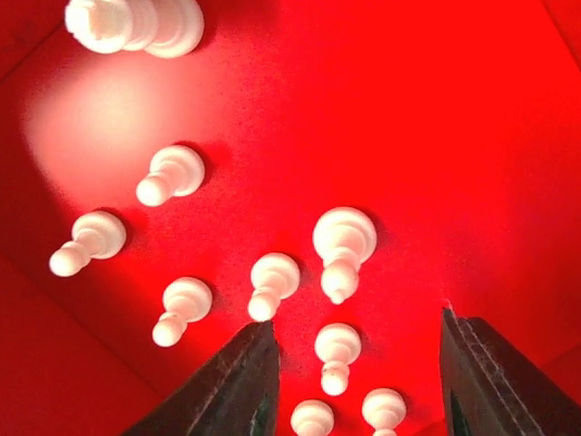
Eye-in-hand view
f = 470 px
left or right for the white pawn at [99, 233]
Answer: left
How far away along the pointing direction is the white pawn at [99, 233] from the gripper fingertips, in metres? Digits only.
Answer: 0.050
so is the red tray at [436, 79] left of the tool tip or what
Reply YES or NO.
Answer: NO
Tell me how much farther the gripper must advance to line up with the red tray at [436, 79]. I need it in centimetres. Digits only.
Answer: 6.2
